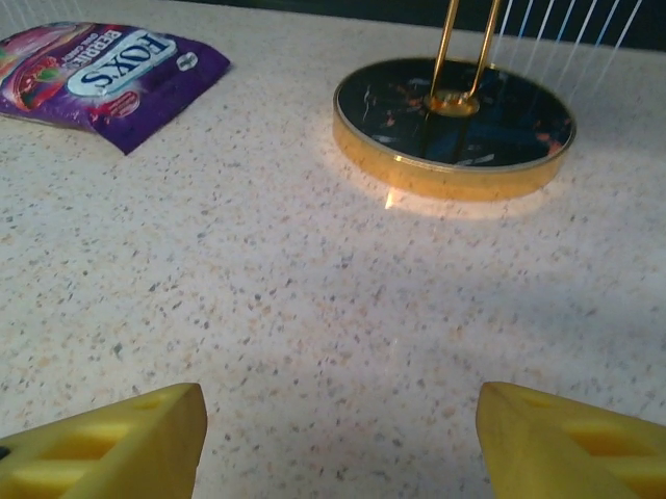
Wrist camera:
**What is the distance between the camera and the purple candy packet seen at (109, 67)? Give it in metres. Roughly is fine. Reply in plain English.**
The camera is 0.27 m from the purple candy packet seen at (109, 67).

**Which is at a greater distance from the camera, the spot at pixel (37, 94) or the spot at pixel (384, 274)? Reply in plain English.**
The spot at pixel (37, 94), I'd say.

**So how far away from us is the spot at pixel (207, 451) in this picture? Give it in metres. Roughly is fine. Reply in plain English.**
I'd say 0.14 m.

